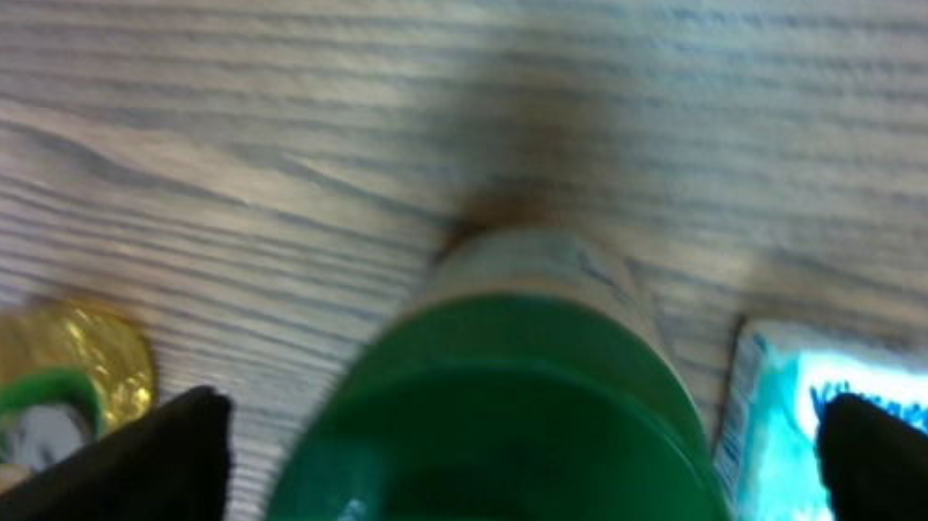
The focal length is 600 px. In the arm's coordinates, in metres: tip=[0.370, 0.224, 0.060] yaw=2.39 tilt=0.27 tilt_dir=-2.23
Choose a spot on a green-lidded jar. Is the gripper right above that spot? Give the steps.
Green-lidded jar: at (505, 425)
Spot straight below the gripper: (547, 295)
Gap right in the picture ≈ -0.002 m
Gap up in the picture ≈ 0.011 m, ignoring height (the point only appears below the landing spot because of the viewpoint)
Picture right, in the arm's axes = (cos(yaw), sin(yaw)) = (cos(2.39), sin(2.39)) = (-0.731, 0.683)
Picture up, in the arm's axes = (-sin(yaw), cos(yaw)) = (-0.683, -0.731)
Move = gap right * picture right + gap up * picture up = -0.002 * (-0.731, 0.683) + 0.011 * (-0.683, -0.731) = (-0.006, -0.009) m
Goal = tip + move = (0.370, 0.224) + (-0.006, -0.009) = (0.364, 0.215) m
Distance to move = sqrt((-0.006)^2 + (-0.009)^2) = 0.011 m
Lined up (within 0.02 m)? 0.011 < 0.02, so yes
